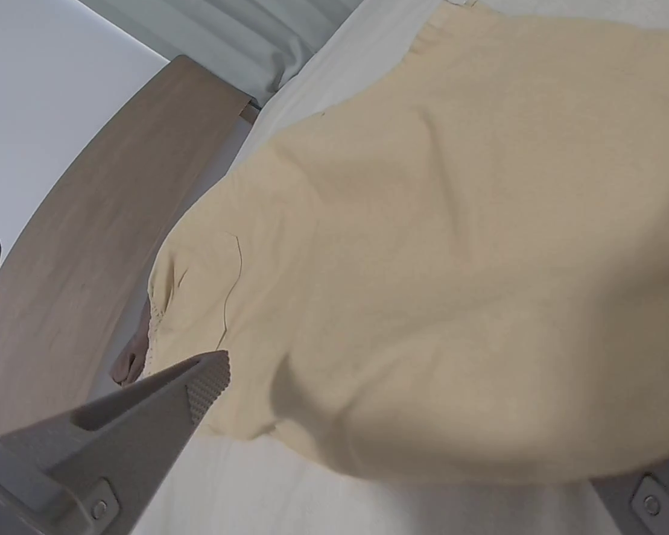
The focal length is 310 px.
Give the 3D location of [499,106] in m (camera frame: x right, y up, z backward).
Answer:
(0.062, 0.059, -0.097)

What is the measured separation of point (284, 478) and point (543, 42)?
0.763 ft

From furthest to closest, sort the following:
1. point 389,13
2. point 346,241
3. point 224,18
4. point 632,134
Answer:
point 224,18 → point 389,13 → point 346,241 → point 632,134

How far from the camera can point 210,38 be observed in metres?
1.00

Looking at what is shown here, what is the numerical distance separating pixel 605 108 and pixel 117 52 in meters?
1.62

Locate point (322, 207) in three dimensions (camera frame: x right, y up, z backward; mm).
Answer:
(-7, 35, -183)

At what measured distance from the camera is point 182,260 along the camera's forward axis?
0.33m

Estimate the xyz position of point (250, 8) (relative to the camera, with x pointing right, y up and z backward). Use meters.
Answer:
(-0.346, 0.932, -0.901)

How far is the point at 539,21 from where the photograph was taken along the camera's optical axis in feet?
0.32

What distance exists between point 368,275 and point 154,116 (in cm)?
125.5

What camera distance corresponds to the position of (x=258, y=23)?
3.113ft

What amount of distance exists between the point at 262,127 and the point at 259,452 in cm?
90.7

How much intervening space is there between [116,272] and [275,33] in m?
1.00

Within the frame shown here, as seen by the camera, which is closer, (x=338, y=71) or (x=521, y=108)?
(x=521, y=108)

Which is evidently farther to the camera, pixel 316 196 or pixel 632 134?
pixel 316 196

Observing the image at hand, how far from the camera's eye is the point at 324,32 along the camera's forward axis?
0.94 m

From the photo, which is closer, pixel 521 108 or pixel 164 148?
pixel 521 108

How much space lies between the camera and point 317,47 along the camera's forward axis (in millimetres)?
992

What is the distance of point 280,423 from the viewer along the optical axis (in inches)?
5.22

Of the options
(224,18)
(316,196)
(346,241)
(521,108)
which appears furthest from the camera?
(224,18)

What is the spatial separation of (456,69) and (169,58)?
149.4cm

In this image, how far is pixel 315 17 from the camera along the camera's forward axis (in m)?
0.90

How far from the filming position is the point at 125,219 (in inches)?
35.81
